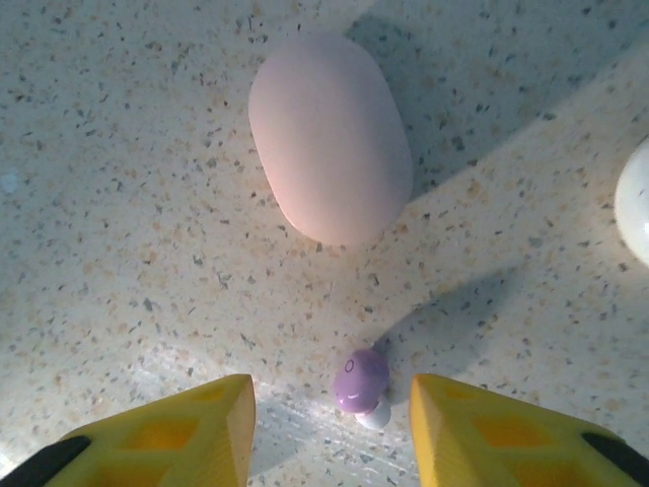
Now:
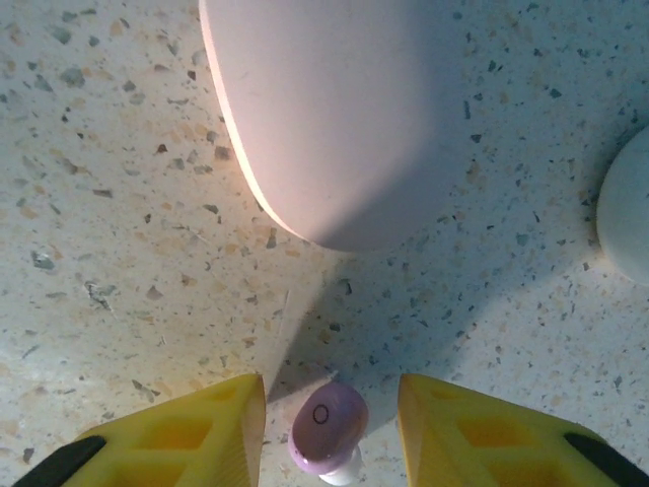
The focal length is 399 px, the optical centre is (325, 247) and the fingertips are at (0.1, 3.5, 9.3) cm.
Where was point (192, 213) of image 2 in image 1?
[270, 231]
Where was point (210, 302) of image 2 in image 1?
[283, 287]
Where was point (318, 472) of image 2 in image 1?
[350, 411]
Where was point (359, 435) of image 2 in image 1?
[380, 390]
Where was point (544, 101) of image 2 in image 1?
[537, 125]
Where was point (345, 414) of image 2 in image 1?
[368, 369]
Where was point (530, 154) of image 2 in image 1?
[531, 170]
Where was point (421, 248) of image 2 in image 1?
[434, 250]
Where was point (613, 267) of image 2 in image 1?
out of view
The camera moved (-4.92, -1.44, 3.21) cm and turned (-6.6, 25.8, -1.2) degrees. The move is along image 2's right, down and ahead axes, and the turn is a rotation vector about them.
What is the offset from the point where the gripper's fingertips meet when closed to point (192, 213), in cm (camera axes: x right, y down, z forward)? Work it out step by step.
Same point in image 1: (270, 231)
Lens distortion: small
Corrected for the turn = (270, 231) rotated by (6.6, -25.8, 1.2) degrees = (58, 173)
Shift in x = 58 − 192 = -134 px
Pixels from centre = 58 − 325 = -267 px
Depth = (focal length × move right − pixels from centre × move ahead) / shift = (399 × (-4.92) − (-267) × 3.21) / (-134) = (-1963.08 − (-857.07)) / (-134) = -1106.01 / (-134) = 8.3 cm
Right of the camera = (x − centre x) × depth / focal length = (192 − 325) × 8.3 / 399 = -2.8 cm
Down from the camera = (y − centre y) × depth / focal length = (213 − 247) × 8.3 / 399 = -0.7 cm
From the fingertips = (right, down, depth) − fingertips = (-2.8, -0.7, 8.3) − (0.1, 3.5, 9.3) = (-2.9, -4.2, -1.0) cm
Between the fingers? no
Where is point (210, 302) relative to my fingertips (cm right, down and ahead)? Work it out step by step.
Same point in image 1: (283, 287)
Lens distortion: small
Corrected for the turn = (283, 287) rotated by (6.6, -25.8, 1.2) degrees = (78, 240)
Shift in x = 78 − 210 = -132 px
Pixels from centre = 78 − 325 = -247 px
Depth = (focal length × move right − pixels from centre × move ahead) / shift = (399 × (-4.92) − (-247) × 3.21) / (-132) = (-1963.08 − (-792.87)) / (-132) = -1170.21 / (-132) = 8.9 cm
Right of the camera = (x − centre x) × depth / focal length = (210 − 325) × 8.9 / 399 = -2.6 cm
Down from the camera = (y − centre y) × depth / focal length = (302 − 247) × 8.9 / 399 = 1.2 cm
From the fingertips = (right, down, depth) − fingertips = (-2.6, 1.2, 8.9) − (0.1, 3.5, 9.3) = (-2.7, -2.3, -0.4) cm
Between the fingers? no
